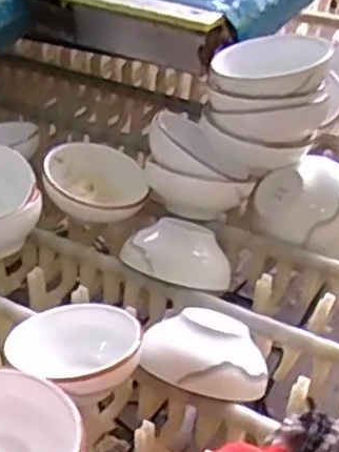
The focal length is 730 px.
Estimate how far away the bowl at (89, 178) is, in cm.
76.0
